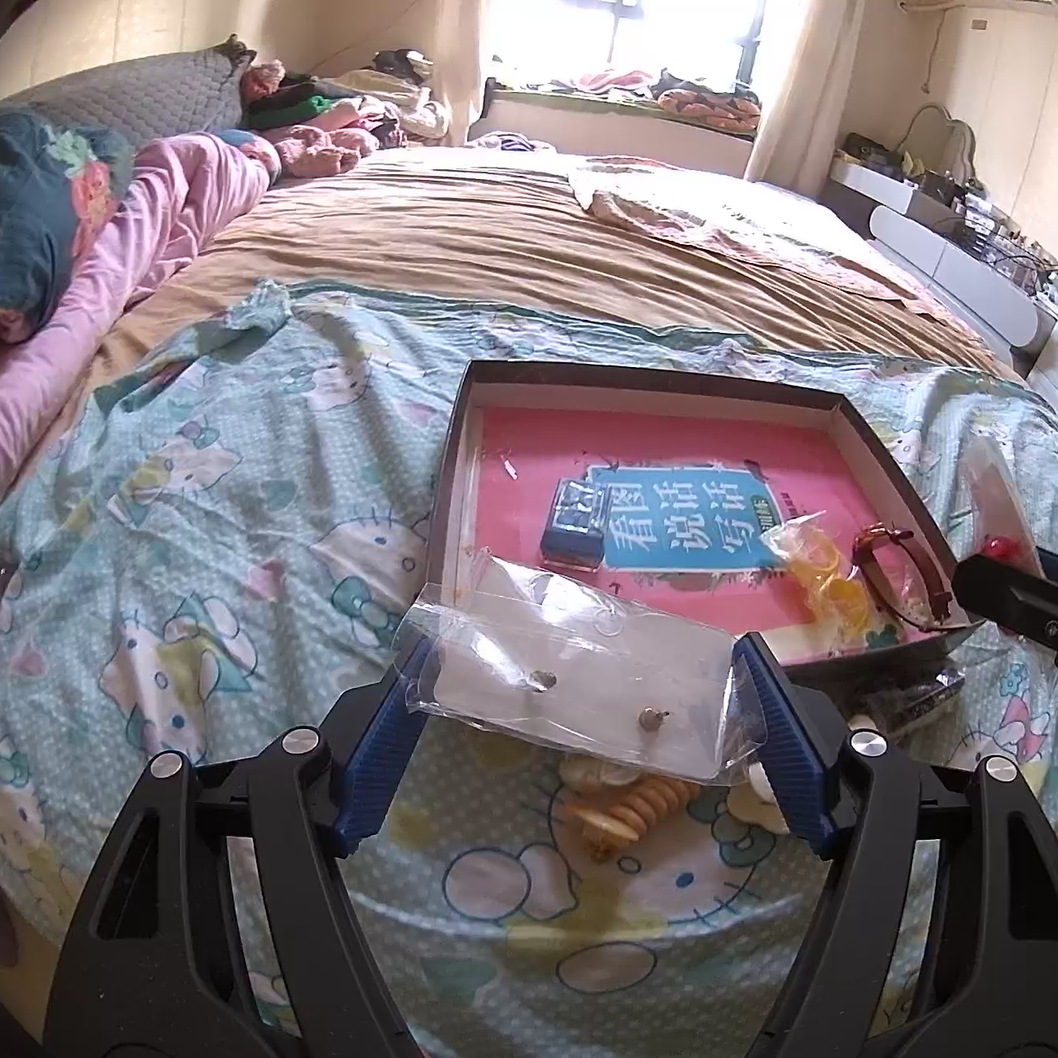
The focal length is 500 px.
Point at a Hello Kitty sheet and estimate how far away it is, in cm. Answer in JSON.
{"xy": [201, 522], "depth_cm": 24.7}
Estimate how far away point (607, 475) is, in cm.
31.5
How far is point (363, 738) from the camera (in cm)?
7.6
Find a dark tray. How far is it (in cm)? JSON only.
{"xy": [453, 456], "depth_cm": 27.3}
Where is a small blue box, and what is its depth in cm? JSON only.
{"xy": [574, 522], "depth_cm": 24.9}
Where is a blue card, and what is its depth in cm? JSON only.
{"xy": [689, 530], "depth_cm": 28.8}
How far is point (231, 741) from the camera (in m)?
0.17
